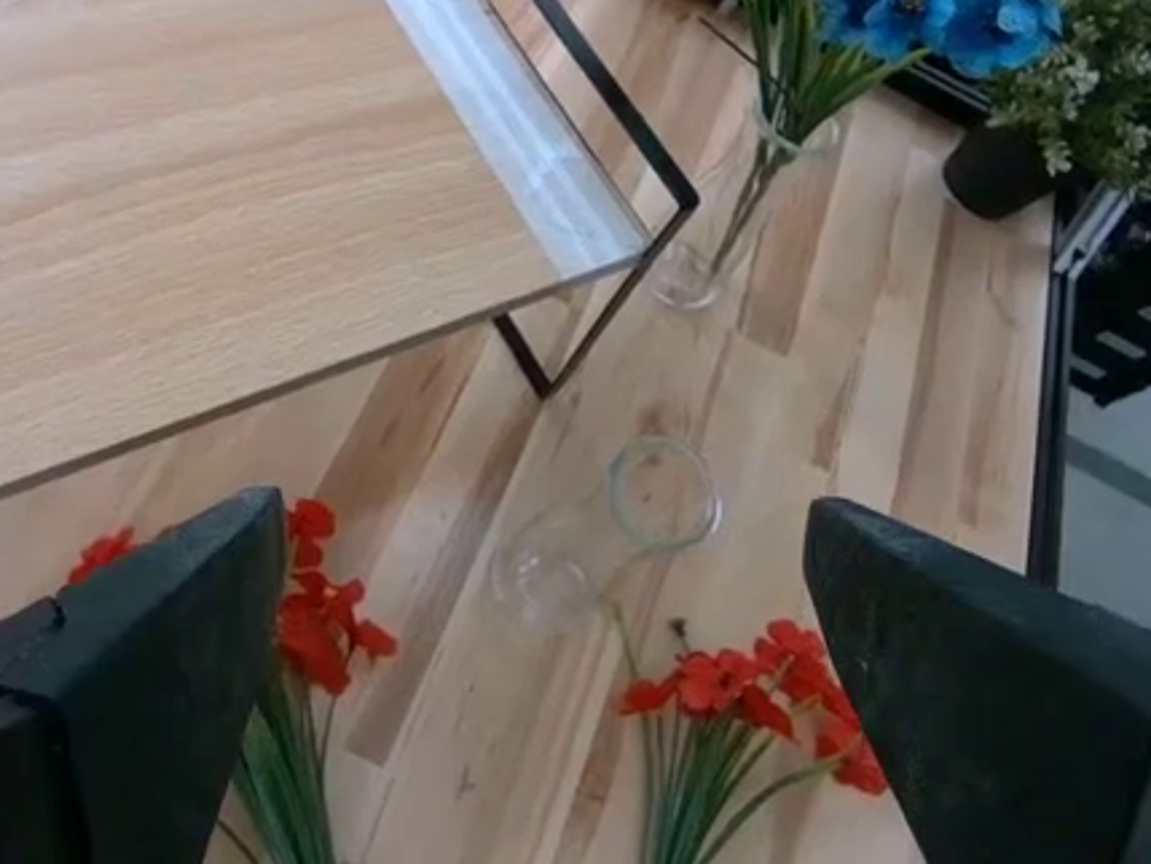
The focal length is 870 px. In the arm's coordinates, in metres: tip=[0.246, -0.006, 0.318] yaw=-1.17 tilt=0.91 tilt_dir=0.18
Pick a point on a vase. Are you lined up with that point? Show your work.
Vase: pixel (645, 516)
Spot straight below the gripper: (315, 786)
Gap right in the image: about 0.166 m
Gap up in the image: about 0.140 m
Image right, in the arm's axes = (cos(yaw), sin(yaw)) = (cos(-1.17), sin(-1.17)) = (0.390, -0.921)
Image up, in the arm's axes = (-sin(yaw), cos(yaw)) = (0.921, 0.390)
Move = gap right * image right + gap up * image up = 0.166 * (0.390, -0.921) + 0.140 * (0.921, 0.390) = (0.194, -0.098) m
Target = tip + move = (0.246, -0.006) + (0.194, -0.098) = (0.440, -0.104) m
Distance to move = sqrt(0.194^2 + (-0.098)^2) = 0.217 m
Lined up (within 0.02 m)? 0.217 >= 0.02, so no
